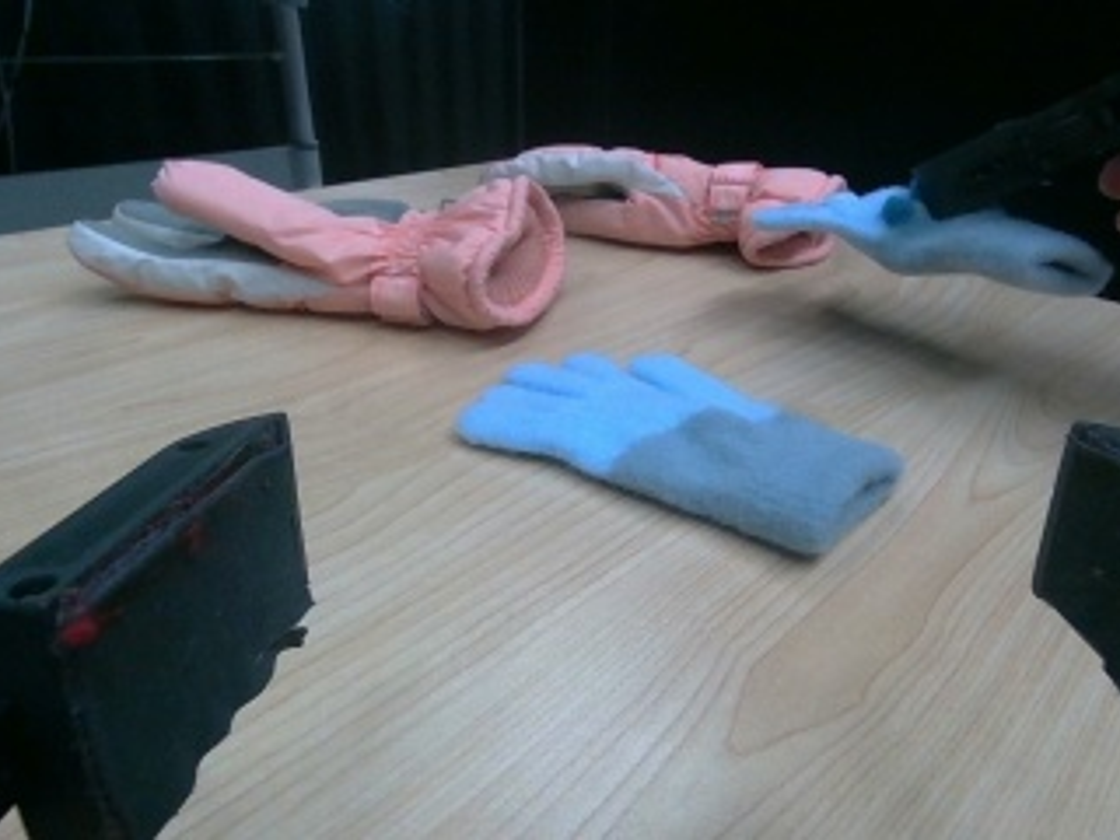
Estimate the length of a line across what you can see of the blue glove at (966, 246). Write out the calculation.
Actual size: about 12.8 cm
Opposite edges: (793, 203), (1105, 281)
Size in pixels = sqrt((1105 - 793)^2 + (281 - 203)^2) = 322 px
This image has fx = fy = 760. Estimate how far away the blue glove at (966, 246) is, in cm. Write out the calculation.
Distance from the camera = focal length * actual size / size in pixels = 760 * 12.8 / 322 = 30.2 cm
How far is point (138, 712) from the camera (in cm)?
6.4
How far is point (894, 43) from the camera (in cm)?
61.3
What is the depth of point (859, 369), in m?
0.313
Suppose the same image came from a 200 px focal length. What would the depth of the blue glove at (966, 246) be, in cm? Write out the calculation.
Distance from the camera = focal length * actual size / size in pixels = 200 * 12.8 / 322 = 8.0 cm
